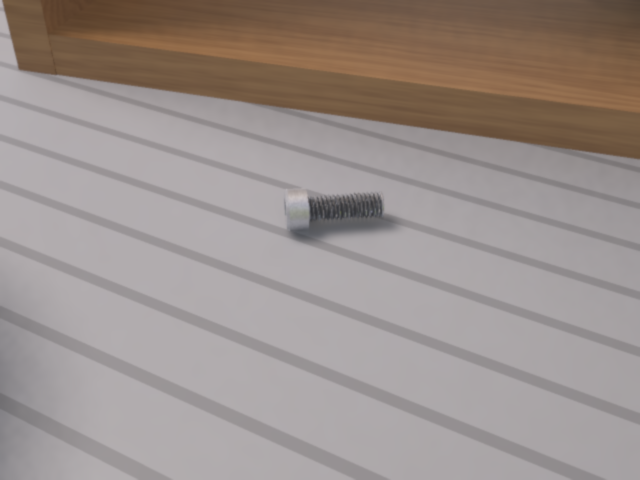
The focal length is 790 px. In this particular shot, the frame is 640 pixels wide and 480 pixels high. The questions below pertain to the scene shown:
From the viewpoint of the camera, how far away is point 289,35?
30.7 centimetres

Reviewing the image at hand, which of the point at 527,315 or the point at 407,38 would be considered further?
the point at 407,38

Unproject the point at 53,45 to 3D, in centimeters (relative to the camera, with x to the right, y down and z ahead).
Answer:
(-10.4, -7.6, 30.8)

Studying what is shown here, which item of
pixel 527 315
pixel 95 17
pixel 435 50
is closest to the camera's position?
pixel 527 315

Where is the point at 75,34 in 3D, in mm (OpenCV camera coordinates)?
(-95, -80, 306)

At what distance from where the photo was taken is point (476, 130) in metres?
0.28

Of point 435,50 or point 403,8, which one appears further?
point 403,8

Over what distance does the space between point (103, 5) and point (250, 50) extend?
0.08m

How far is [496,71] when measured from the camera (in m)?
0.28

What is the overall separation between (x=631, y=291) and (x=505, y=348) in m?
0.04

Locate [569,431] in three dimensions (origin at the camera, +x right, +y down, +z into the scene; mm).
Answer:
(56, 43, 175)

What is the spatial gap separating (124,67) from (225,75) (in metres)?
0.04

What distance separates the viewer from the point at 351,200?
0.23 m

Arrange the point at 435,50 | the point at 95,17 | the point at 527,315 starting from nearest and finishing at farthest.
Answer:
the point at 527,315 < the point at 435,50 < the point at 95,17

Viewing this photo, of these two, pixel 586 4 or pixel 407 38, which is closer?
pixel 407 38

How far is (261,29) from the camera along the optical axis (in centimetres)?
31.1

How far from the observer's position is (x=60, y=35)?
0.30m

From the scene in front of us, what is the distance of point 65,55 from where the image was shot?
1.016ft

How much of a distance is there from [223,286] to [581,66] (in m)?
0.16

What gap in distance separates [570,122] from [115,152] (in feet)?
0.51

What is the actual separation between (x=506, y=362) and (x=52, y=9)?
22.3cm

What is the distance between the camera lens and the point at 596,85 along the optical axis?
27.4 cm

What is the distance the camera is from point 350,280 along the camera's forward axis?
0.22m
